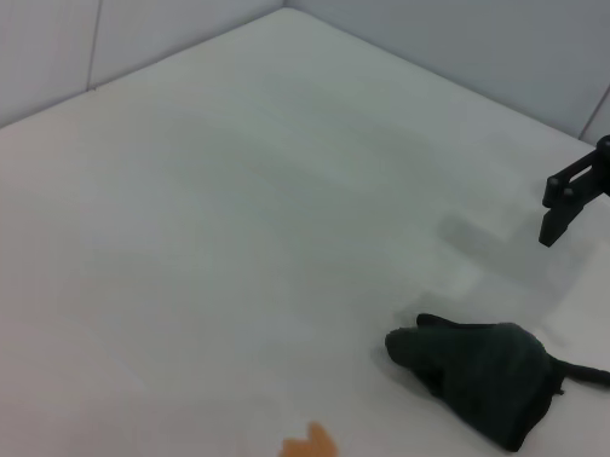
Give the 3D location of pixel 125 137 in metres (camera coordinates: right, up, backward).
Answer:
(-0.140, 0.071, -0.574)

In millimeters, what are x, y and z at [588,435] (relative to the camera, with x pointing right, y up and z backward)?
(179, -131, -472)

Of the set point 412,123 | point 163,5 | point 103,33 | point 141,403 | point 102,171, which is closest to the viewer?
point 141,403

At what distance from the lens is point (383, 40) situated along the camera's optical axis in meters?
0.908

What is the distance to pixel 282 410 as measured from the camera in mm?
408

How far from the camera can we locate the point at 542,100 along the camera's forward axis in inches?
34.46

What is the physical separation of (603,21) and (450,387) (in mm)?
543

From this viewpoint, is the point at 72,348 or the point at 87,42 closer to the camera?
the point at 72,348

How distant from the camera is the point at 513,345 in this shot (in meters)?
0.460

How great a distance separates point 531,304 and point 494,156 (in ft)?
0.788

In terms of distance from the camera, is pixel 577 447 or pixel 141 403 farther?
pixel 577 447

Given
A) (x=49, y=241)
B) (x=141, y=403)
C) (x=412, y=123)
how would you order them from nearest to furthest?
(x=141, y=403) → (x=49, y=241) → (x=412, y=123)

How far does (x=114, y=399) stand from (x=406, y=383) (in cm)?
17.7

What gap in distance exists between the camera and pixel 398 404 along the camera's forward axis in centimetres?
44.1

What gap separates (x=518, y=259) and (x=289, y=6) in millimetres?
480

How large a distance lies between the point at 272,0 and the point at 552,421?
60.9 cm

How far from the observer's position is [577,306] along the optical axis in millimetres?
591

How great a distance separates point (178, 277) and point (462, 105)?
0.499m

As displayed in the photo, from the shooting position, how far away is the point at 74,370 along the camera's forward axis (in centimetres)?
38.5

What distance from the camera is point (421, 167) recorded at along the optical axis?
0.699m

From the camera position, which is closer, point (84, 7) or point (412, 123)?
point (84, 7)

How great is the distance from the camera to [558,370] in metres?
0.499

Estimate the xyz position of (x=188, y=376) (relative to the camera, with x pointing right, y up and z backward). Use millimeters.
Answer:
(-64, -81, -406)
